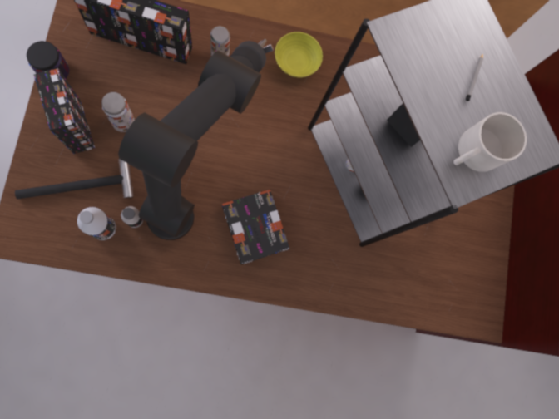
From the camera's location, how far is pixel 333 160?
1501 mm

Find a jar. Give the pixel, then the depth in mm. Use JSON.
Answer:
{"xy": [46, 58], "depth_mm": 1355}

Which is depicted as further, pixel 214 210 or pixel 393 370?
pixel 393 370

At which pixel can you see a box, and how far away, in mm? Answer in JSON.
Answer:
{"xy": [64, 110], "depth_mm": 1233}

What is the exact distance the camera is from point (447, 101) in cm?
92.7

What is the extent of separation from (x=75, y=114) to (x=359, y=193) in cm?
79.7

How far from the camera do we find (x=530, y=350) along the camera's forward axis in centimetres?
133.3

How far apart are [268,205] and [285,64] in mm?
444

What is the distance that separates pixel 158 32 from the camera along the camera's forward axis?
1356 mm

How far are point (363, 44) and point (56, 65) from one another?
890 mm

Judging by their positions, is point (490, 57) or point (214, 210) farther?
point (214, 210)

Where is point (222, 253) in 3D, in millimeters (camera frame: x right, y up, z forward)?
(-158, -124, 1422)

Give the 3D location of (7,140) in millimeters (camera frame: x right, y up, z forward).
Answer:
(-1084, 274, 2055)

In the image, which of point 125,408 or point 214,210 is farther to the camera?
point 125,408

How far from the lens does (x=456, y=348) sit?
212.2 cm

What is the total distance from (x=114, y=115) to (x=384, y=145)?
694mm

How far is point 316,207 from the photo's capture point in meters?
1.476

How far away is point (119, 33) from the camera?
1.430 meters

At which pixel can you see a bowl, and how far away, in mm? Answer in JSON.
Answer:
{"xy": [299, 54], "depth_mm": 1548}

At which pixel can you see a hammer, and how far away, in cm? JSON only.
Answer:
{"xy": [84, 184], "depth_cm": 138.6}

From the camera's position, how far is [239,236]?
4.591 ft
